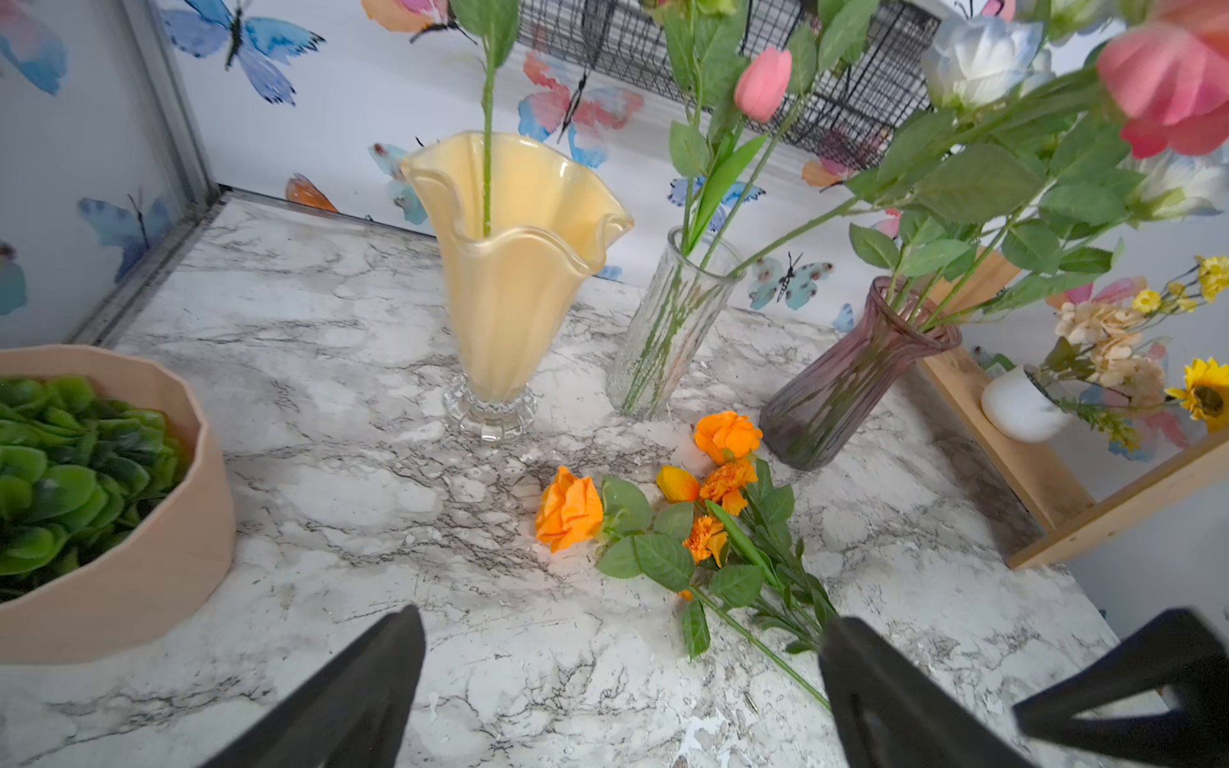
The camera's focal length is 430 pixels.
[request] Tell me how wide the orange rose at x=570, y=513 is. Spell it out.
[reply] five centimetres
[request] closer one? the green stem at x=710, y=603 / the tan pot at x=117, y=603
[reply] the tan pot
